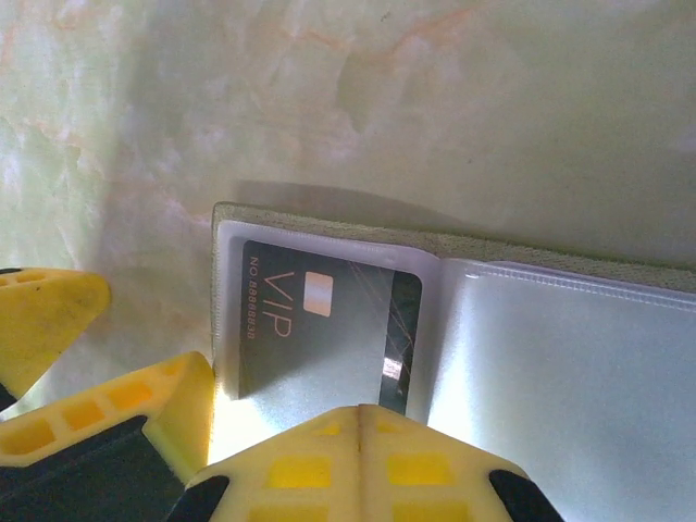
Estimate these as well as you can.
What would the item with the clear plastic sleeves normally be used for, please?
Storing and carrying cards
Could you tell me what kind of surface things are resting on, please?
A pale, marble-patterned surface
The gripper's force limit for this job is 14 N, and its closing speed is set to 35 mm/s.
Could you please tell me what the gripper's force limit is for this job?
The gripper's force limit for this job is 14 N.
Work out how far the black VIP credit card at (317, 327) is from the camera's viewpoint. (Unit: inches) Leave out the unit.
4.6
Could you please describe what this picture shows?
An open card holder with clear plastic sleeves, one holding a dark VIP card, lies on a marbled surface with yellow and black gripper fingers in view.
